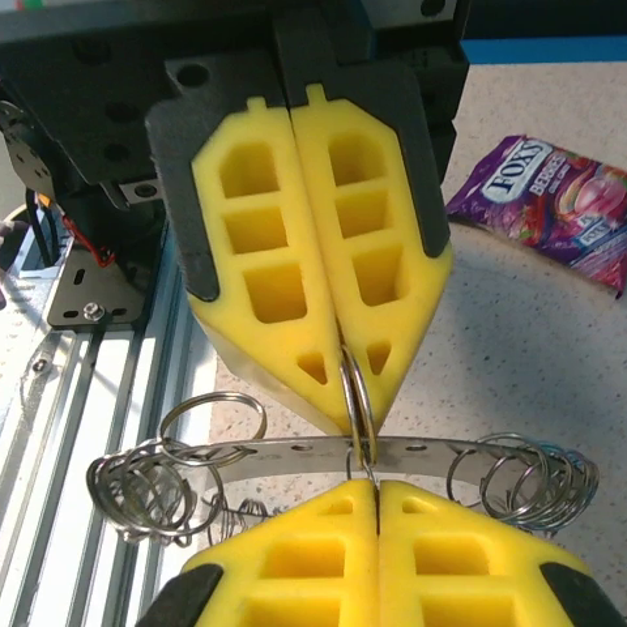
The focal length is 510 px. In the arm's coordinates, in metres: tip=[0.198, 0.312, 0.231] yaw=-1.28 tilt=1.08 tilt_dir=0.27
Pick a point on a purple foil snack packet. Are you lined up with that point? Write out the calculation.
Purple foil snack packet: pixel (592, 216)
Where the gripper would land, going straight down: (362, 620)
Error right in the picture ≈ 0.176 m
Error up in the picture ≈ 0.270 m
Picture right, in the arm's axes = (cos(yaw), sin(yaw)) = (cos(-1.28), sin(-1.28)) = (0.287, -0.958)
Picture up, in the arm's axes = (-sin(yaw), cos(yaw)) = (0.958, 0.287)
Move = error right * picture right + error up * picture up = 0.176 * (0.287, -0.958) + 0.270 * (0.958, 0.287) = (0.309, -0.091) m
Goal = tip + move = (0.198, 0.312) + (0.309, -0.091) = (0.507, 0.221) m
Length of the move = sqrt(0.309^2 + (-0.091)^2) = 0.322 m
Lined up (within 0.02 m)? 0.322 >= 0.02, so no
